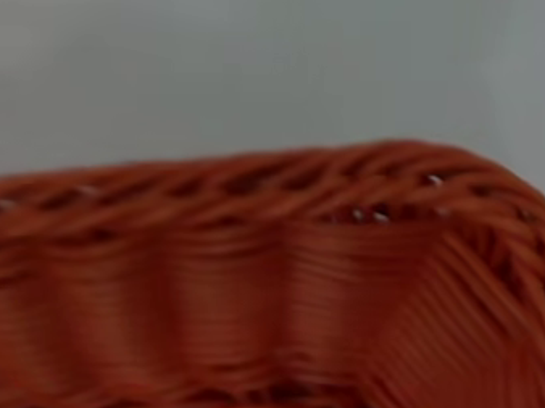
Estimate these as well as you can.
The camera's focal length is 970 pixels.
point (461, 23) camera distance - 33 cm
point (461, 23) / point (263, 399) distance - 14 cm
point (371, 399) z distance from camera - 29 cm
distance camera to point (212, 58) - 33 cm
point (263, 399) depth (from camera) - 29 cm
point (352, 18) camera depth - 33 cm
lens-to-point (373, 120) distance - 32 cm
